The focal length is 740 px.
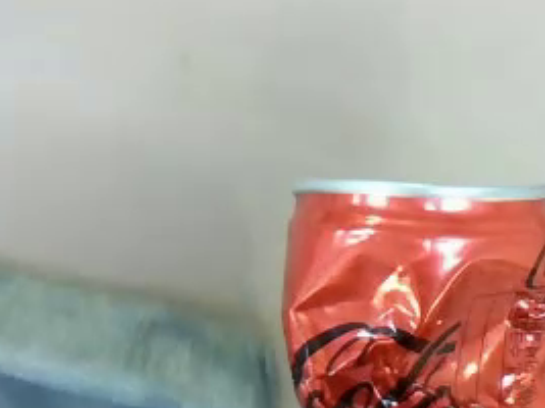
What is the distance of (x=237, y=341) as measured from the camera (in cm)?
29.3

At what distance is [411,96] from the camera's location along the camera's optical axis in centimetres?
28.9

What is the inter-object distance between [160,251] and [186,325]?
0.108ft

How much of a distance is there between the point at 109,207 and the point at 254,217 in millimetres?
60

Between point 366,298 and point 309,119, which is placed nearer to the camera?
point 366,298

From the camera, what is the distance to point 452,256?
0.387 feet

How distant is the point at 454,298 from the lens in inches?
4.63

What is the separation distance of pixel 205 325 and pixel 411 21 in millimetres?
146

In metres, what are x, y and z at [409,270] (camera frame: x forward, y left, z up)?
(0.119, -0.022, -0.011)

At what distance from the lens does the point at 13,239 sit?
11.95 inches

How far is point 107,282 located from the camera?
11.95 inches

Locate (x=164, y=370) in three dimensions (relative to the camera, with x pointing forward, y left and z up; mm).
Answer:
(241, 37, -54)

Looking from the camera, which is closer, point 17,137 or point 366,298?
point 366,298

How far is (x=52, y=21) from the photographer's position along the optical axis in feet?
0.960

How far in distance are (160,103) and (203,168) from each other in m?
0.032

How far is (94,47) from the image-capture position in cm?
29.3

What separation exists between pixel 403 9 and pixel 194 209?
0.114m

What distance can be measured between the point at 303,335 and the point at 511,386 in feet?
0.121

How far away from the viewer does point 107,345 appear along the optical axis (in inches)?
9.80

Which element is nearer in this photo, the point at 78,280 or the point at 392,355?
the point at 392,355

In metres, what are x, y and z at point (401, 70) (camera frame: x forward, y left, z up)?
(0.288, -0.049, 0.054)
